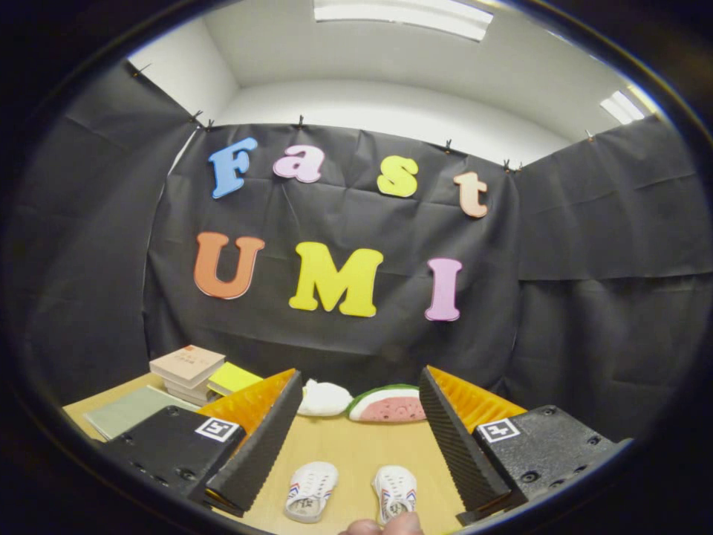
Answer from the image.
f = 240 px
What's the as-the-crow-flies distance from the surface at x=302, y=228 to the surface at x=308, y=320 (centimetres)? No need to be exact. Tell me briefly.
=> Best guess: 40 centimeters.
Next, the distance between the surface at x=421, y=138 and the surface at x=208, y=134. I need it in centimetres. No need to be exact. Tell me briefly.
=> roughly 116 centimeters
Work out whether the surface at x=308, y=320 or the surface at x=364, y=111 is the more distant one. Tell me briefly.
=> The surface at x=364, y=111, by depth.
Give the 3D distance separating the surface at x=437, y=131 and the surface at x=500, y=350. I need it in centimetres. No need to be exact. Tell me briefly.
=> The distance is about 130 centimeters.
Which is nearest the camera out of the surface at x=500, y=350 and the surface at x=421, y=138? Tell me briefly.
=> The surface at x=500, y=350, by the look of it.
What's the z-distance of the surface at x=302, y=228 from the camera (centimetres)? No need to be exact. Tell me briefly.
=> It's about 91 centimeters away.
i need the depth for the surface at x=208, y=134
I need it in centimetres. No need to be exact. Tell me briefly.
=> The camera is 92 centimeters from the surface at x=208, y=134.
